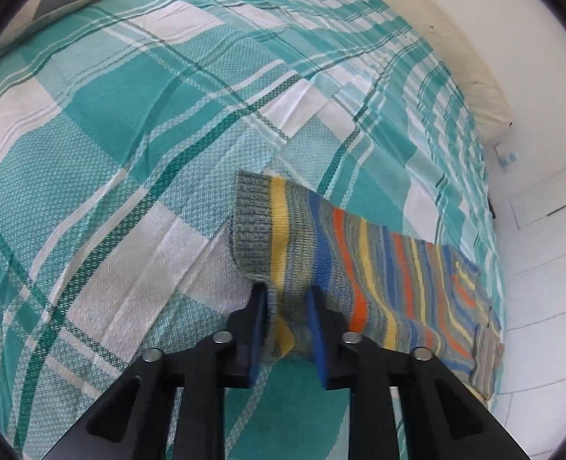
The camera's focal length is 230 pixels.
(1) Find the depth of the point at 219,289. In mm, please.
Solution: It's about 102 millimeters away.
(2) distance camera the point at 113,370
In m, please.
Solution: Roughly 0.064 meters from the viewpoint.
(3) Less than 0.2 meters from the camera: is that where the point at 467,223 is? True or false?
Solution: false
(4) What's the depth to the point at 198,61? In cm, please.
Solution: The camera is 13.5 centimeters from the point at 198,61.
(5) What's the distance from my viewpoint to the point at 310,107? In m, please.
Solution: Around 0.177 meters.
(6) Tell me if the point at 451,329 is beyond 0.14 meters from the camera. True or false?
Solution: true
